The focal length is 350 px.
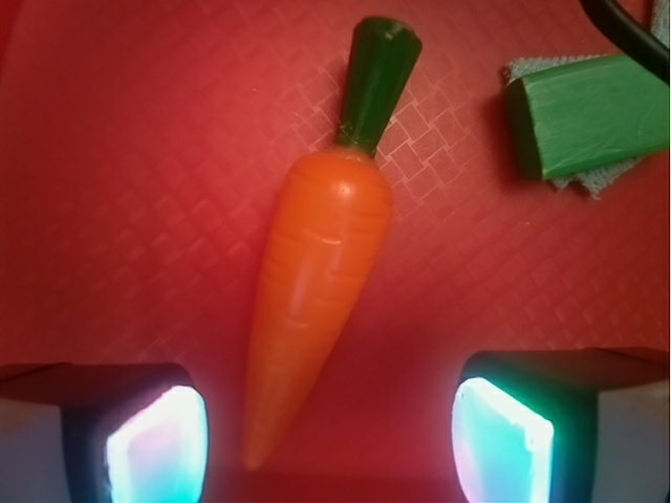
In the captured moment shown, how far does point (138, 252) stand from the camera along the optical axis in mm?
99

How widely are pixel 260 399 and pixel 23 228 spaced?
8.6 cm

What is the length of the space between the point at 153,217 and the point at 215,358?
0.150ft

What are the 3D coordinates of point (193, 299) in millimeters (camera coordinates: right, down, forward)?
(-37, 13, 102)

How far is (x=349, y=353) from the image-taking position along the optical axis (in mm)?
107

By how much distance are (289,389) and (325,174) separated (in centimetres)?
5.6

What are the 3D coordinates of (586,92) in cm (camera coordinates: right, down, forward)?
(7.2, -4.4, 8.6)

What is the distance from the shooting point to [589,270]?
0.354 ft

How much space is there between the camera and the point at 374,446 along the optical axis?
110 millimetres

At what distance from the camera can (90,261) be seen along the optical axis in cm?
9.9

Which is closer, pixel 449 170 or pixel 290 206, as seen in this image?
pixel 290 206

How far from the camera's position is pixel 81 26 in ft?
0.29

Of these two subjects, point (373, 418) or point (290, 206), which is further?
point (373, 418)

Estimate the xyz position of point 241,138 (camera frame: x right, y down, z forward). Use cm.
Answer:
(-2.2, -3.3, 9.7)

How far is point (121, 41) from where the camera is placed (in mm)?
91

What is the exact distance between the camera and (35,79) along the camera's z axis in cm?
9.1

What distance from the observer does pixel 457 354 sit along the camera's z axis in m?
0.11

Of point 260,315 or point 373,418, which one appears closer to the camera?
point 260,315

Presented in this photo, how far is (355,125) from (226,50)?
0.146ft

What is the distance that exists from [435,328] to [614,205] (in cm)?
7.2

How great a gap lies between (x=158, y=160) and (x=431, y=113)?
0.08 m
